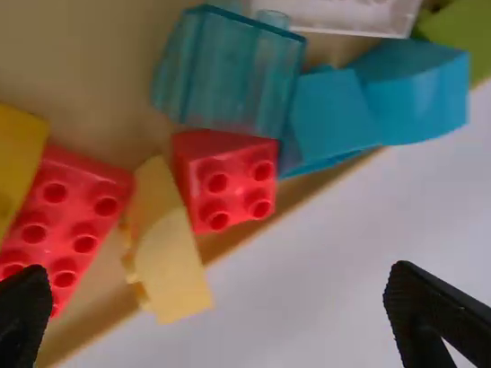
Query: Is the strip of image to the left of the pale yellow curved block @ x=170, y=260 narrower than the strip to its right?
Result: yes
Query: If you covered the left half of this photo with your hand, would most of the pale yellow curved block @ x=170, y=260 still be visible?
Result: no
